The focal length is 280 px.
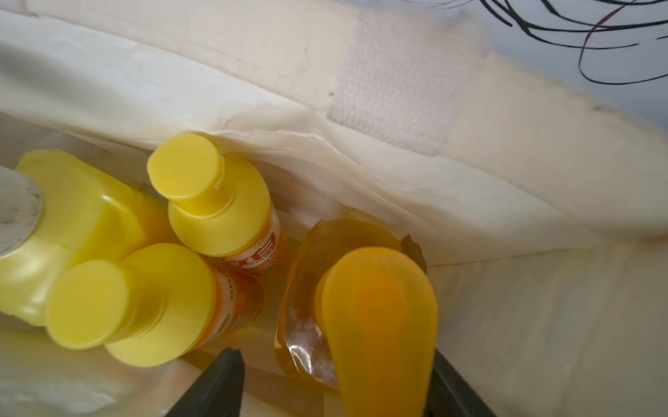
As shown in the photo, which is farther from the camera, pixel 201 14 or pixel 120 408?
pixel 120 408

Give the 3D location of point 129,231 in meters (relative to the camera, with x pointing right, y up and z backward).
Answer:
(-0.103, -0.011, -0.137)

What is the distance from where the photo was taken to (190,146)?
0.366ft

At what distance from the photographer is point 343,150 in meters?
0.106

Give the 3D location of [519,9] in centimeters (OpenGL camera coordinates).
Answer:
(21.3, 21.4, -31.8)

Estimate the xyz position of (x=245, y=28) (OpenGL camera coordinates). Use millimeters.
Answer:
(-29, 54, -87)

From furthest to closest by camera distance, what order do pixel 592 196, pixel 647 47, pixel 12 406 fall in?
1. pixel 647 47
2. pixel 12 406
3. pixel 592 196

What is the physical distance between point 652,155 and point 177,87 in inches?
5.90

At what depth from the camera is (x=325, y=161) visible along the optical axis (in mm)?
123

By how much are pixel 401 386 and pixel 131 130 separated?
0.157m

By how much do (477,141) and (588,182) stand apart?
0.031 meters

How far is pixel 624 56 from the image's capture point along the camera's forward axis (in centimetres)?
32.9

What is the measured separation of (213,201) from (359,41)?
8.4cm

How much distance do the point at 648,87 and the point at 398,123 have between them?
18.46 inches

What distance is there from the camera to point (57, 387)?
120 mm

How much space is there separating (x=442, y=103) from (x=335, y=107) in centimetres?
3.3

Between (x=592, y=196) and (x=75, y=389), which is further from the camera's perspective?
(x=75, y=389)

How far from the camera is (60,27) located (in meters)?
0.101

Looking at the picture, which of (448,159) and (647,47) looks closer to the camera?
(448,159)

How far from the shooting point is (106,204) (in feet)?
0.417

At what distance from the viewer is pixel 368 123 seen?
9.2 cm

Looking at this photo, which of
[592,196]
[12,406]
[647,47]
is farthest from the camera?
[647,47]

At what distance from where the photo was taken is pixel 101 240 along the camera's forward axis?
12.6cm
